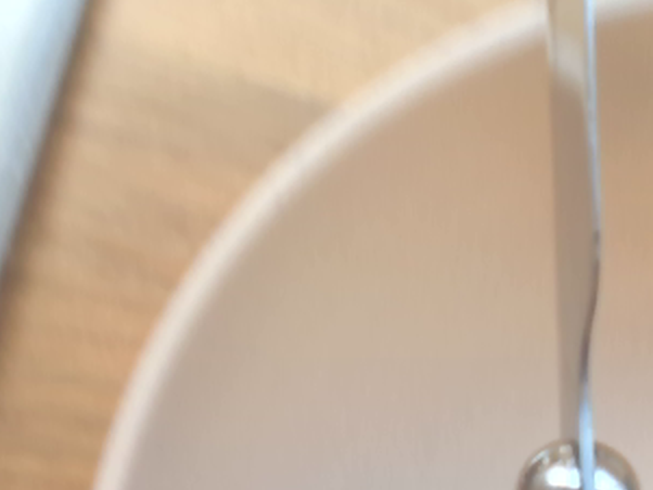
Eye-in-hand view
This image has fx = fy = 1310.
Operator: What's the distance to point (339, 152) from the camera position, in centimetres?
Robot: The distance from the camera to point (339, 152) is 21.4 centimeters.
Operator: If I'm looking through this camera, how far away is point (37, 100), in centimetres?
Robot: Relative to the camera, point (37, 100) sits at a depth of 27.2 centimeters.
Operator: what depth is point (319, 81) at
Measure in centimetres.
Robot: Point (319, 81) has a depth from the camera of 27.0 centimeters.
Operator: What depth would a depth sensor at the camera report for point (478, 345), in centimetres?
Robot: Point (478, 345) is at a depth of 24.6 centimeters.
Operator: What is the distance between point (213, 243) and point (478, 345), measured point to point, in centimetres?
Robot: The Euclidean distance from point (213, 243) to point (478, 345) measures 6.2 centimeters.
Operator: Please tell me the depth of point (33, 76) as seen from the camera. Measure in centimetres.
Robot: Judging by eye, point (33, 76) is 27.2 centimeters from the camera.
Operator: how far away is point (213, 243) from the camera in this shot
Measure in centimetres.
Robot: The camera depth at point (213, 243) is 27.3 centimeters.
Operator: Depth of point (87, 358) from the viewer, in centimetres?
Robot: The estimated depth of point (87, 358) from the camera is 27.4 centimeters.
